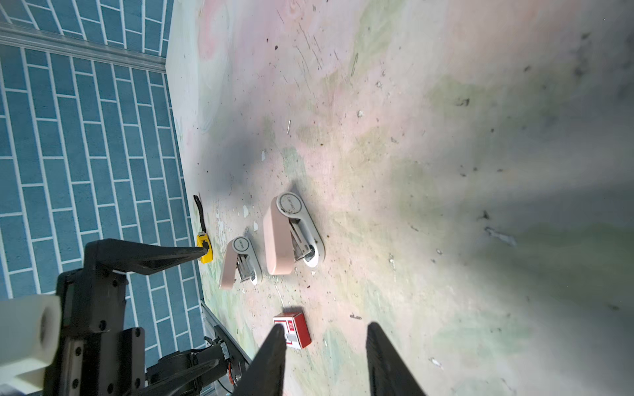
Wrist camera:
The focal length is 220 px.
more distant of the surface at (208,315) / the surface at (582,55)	the surface at (208,315)
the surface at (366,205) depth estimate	151 millimetres
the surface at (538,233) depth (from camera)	87 millimetres
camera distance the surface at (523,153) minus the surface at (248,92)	-179 millimetres
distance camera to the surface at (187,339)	724 millimetres
